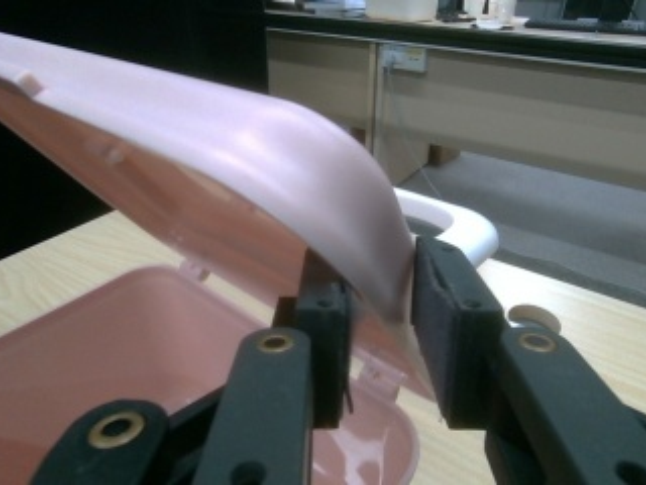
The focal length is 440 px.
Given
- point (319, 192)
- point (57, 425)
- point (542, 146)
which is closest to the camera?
point (319, 192)

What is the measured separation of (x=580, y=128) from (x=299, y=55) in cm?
108.8

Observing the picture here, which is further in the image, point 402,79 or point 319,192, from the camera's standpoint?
point 402,79

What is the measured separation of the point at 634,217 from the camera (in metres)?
1.84

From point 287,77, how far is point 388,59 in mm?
491

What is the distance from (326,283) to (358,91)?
1.75 meters

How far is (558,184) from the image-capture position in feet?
6.89

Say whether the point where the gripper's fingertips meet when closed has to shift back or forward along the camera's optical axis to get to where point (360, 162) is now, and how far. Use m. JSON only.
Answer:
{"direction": "back", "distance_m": 0.026}

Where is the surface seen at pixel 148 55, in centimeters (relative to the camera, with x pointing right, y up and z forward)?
(-43.0, 46.1, 109.1)

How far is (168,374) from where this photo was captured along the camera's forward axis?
342mm

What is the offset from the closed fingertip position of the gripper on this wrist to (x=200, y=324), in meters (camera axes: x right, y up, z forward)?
(-0.099, -0.051, 0.202)

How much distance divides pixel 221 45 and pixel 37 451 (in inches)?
47.47

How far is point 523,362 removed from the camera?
0.206 feet

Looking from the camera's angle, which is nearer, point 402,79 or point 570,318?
point 570,318

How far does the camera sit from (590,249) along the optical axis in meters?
1.64

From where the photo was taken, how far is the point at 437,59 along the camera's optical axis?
1.50 metres

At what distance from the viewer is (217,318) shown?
0.30 metres

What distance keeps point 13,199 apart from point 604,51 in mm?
1433

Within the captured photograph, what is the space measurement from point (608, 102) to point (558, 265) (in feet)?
1.89

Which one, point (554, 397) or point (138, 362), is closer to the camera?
point (554, 397)

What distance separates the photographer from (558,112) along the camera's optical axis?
137.2 cm

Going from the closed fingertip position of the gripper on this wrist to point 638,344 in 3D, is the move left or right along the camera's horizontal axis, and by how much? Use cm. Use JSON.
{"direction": "right", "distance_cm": 28.4}

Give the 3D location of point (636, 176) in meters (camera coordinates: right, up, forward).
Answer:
(0.987, 0.206, 1.336)

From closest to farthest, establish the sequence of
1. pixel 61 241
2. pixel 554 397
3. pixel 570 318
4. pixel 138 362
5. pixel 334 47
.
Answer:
1. pixel 554 397
2. pixel 138 362
3. pixel 570 318
4. pixel 61 241
5. pixel 334 47

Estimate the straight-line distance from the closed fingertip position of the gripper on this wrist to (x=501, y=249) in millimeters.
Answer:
1679

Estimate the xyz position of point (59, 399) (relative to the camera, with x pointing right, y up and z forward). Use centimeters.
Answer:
(-16.5, -9.8, 27.9)

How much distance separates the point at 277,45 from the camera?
71.98 inches
